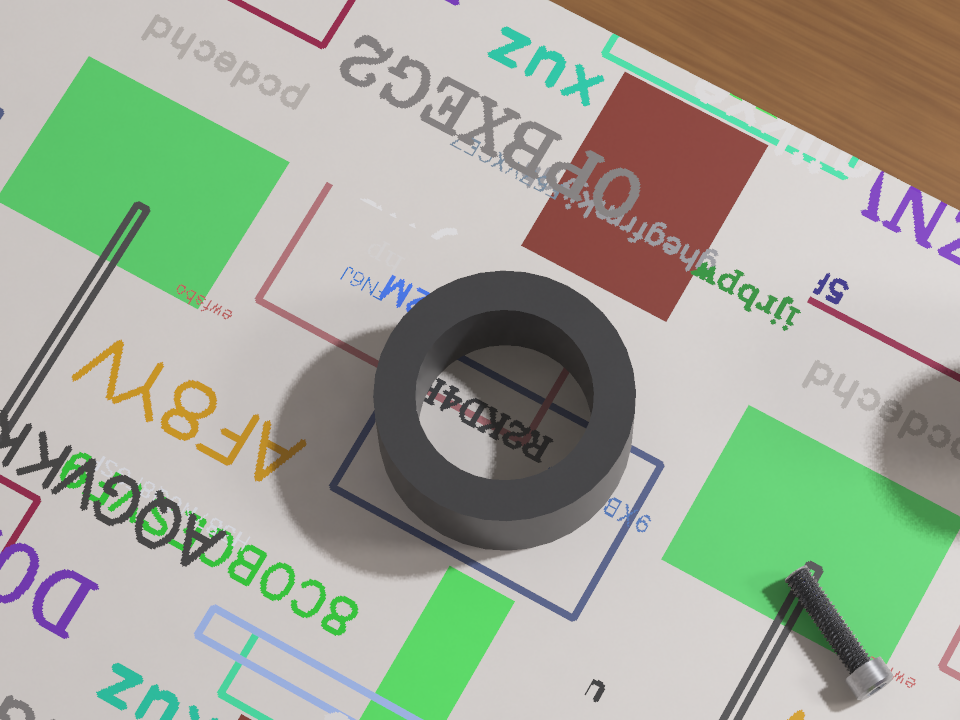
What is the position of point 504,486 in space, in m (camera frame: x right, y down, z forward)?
(0.010, 0.053, 1.430)

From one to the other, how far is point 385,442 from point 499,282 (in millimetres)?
86

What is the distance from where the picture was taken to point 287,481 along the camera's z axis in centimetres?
148.2

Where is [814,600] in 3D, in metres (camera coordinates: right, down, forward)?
(0.143, 0.103, 1.449)

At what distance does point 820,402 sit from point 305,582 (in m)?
0.24

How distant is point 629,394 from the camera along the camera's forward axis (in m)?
1.44

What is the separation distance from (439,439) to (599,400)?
3.32 inches

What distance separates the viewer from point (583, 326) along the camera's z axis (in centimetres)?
145.2

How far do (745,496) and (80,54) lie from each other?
365mm

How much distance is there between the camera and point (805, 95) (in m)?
2.46

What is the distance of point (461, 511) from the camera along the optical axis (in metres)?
1.43

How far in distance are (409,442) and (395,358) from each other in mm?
38

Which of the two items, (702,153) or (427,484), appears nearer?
(427,484)

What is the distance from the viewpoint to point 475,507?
56.20 inches

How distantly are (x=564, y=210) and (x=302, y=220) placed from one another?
118mm

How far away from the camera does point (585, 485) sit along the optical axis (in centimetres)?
143.0

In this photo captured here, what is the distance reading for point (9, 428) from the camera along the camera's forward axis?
1.49 m

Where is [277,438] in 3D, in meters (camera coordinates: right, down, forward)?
(-0.089, 0.034, 1.488)

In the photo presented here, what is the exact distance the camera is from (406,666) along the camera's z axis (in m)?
1.46
